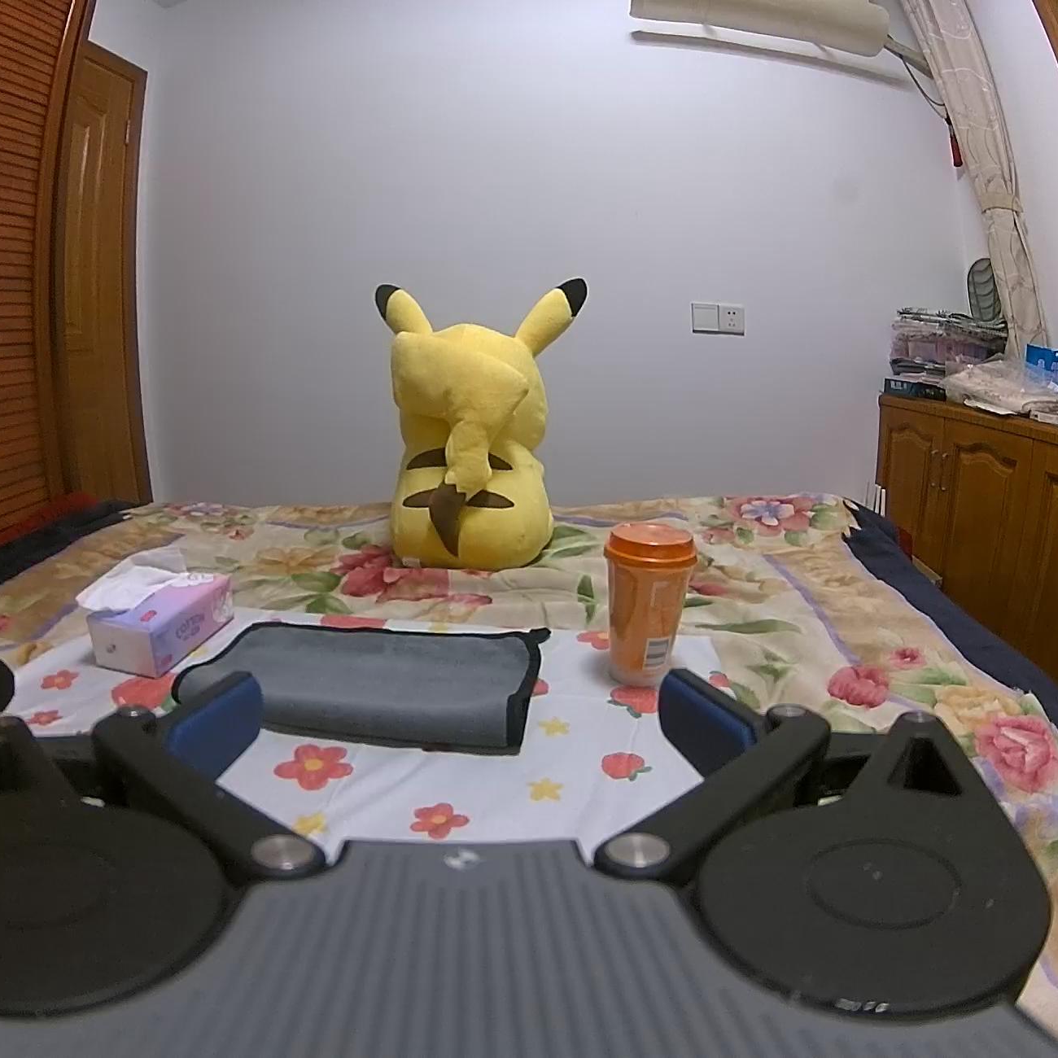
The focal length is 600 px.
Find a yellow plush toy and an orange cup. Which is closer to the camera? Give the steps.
Yellow plush toy: pixel (471, 504), depth ≈ 84.9 cm
Orange cup: pixel (653, 560), depth ≈ 48.4 cm
Comparison: 48.4 < 84.9
Closer to the camera: orange cup
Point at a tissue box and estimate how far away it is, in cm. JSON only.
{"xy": [142, 640], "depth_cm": 52.1}
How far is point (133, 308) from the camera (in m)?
1.873
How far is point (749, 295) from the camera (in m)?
1.644
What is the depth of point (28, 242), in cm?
83.3
